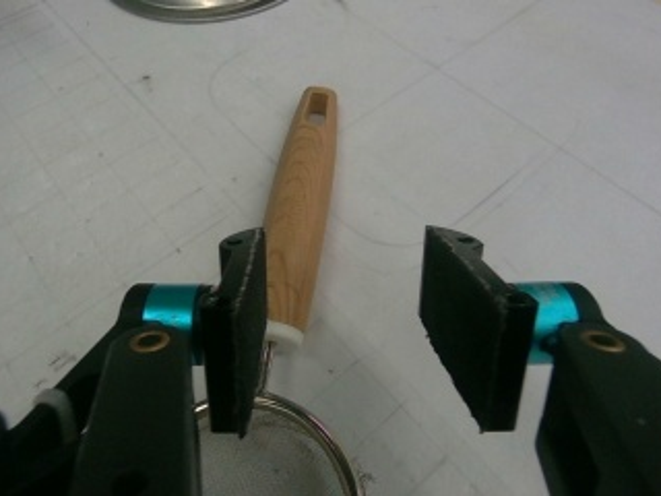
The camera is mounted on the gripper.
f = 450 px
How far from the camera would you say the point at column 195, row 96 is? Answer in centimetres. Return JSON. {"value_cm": 21.6}
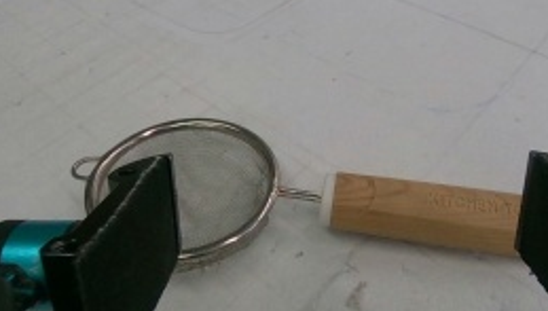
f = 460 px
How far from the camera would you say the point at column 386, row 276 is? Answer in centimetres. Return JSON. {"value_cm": 15.0}
